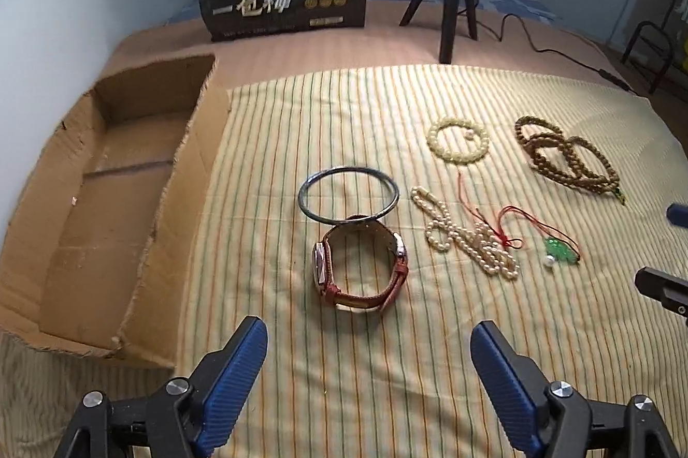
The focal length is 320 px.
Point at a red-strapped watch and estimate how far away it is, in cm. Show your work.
Position in the image: (322, 254)
Edges: (313, 272), (407, 262)
Size in the image = sqrt((407 - 313)^2 + (272 - 262)^2) = 95 px
True size ≈ 5.5 cm
Depth = focal length * true size / size in the image = 320 * 5.5 / 95 = 18.5 cm
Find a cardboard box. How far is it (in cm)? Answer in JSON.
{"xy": [124, 261], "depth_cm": 18.9}
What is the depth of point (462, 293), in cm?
19.6
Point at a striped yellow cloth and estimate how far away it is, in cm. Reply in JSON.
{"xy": [368, 434], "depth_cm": 15.5}
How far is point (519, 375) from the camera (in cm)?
7.3
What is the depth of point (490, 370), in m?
0.08
